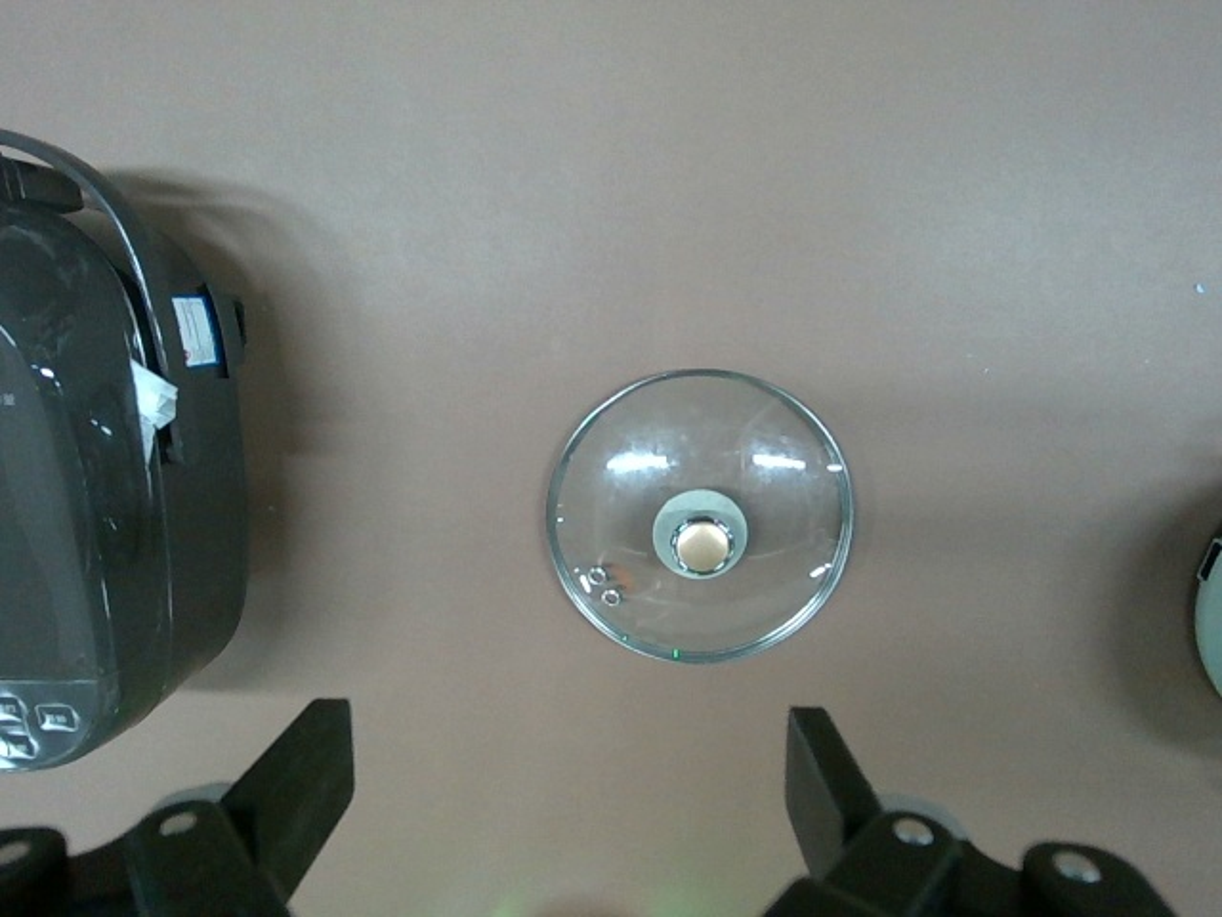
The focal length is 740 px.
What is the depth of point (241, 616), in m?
0.563
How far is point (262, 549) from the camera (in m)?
0.610
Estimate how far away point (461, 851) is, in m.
0.664
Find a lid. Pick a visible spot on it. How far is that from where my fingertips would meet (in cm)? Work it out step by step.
Where the fingertips would meet: pixel (570, 746), depth ≈ 16.4 cm
Lid: pixel (631, 499), depth ≈ 58.3 cm
Ahead = object depth − fingertip depth = 58.3 − 16.4 = 41.9 cm
Right of the fingertips ≈ 2.1 cm
Down from the fingertips ≈ -3.7 cm
Distance = √(ahead² + right² + down²) = √(41.9² + 2.1² + (-3.7)²) = 42.1 cm
